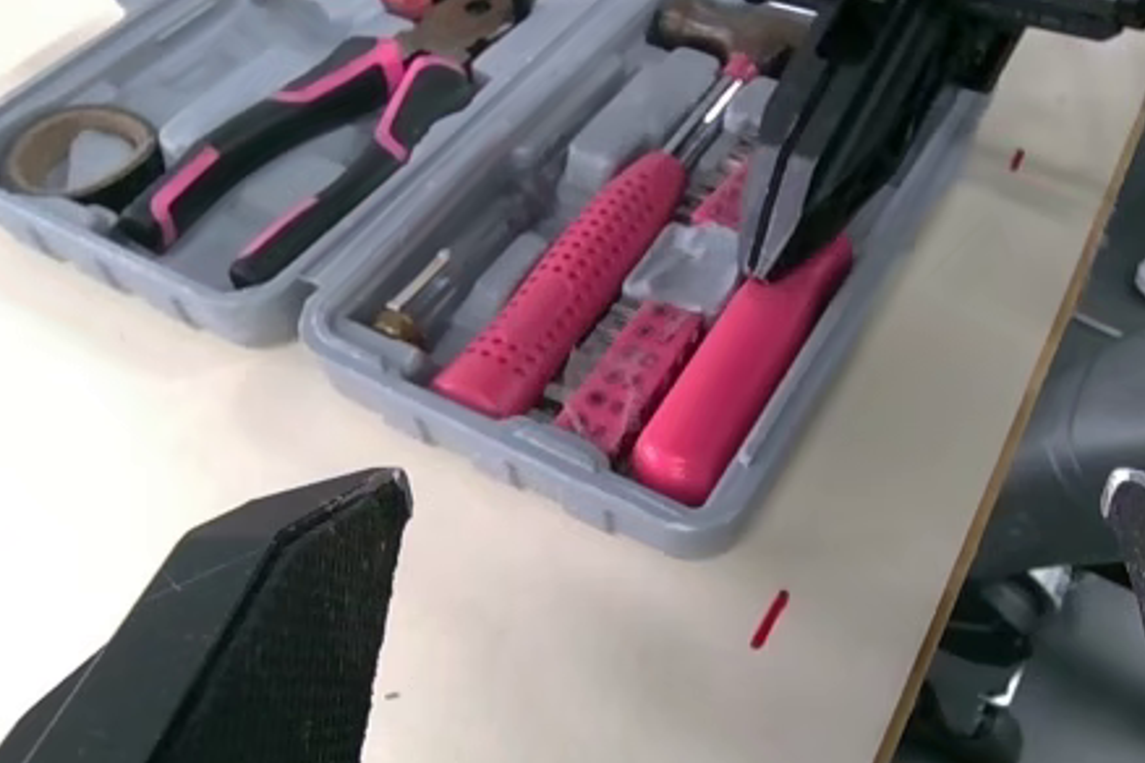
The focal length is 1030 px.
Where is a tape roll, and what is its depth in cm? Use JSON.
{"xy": [40, 152], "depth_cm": 28.5}
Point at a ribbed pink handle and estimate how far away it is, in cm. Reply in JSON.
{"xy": [503, 372], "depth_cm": 23.7}
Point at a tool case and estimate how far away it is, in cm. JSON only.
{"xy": [579, 97], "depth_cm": 30.4}
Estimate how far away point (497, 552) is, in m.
0.223
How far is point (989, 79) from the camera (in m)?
0.261
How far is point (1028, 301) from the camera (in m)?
0.279
